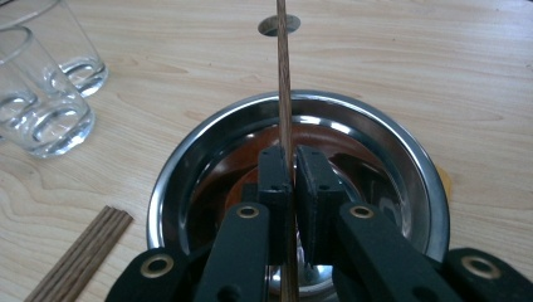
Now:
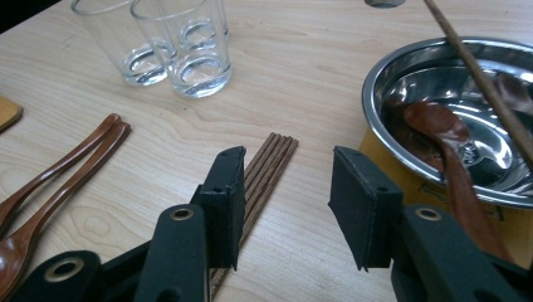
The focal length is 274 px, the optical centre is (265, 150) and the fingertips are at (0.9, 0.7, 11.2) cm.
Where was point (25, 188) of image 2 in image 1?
out of view
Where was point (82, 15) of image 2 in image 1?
out of view
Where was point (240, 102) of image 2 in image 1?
[91, 162]
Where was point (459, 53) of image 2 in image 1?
[280, 112]
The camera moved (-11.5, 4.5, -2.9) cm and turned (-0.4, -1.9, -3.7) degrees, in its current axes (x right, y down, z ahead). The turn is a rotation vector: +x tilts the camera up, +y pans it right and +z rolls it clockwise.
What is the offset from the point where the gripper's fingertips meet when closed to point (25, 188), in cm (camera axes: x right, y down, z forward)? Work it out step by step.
Match in image 1: out of view, so can't triangulate
Depth by eye ≈ 21.9 cm
Right of the camera ≈ -19.4 cm
Down from the camera ≈ 3.0 cm
From the fingertips = (right, down, depth) − fingertips = (-19.4, 3.0, 21.9) − (0.9, 0.7, 11.2) = (-20.3, 2.3, 10.7) cm
Between the fingers? no
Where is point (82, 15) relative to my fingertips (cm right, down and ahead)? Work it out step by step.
Match in image 1: out of view, so can't triangulate
Depth by eye ≈ 24.1 cm
Right of the camera ≈ -16.3 cm
Down from the camera ≈ -12.0 cm
From the fingertips = (right, down, depth) − fingertips = (-16.3, -12.0, 24.1) − (0.9, 0.7, 11.2) = (-17.2, -12.7, 12.9) cm
Between the fingers? no
